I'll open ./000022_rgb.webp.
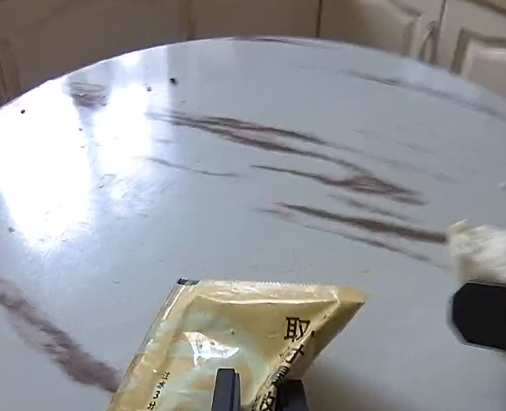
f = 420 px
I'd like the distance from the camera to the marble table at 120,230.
0.253 m
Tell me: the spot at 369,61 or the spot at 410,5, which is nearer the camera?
the spot at 369,61
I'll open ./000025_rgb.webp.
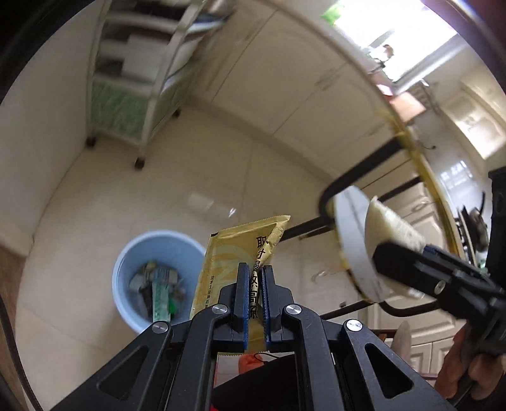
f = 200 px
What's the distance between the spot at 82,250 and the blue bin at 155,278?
0.316 m
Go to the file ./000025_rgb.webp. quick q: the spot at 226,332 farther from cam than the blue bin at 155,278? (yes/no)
no
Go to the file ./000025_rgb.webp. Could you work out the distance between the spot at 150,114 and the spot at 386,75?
1.827 m
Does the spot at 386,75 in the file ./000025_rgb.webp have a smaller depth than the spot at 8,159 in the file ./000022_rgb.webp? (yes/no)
no
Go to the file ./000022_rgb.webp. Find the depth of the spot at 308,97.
0.403 m
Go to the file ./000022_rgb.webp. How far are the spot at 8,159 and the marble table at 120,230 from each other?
0.155 m
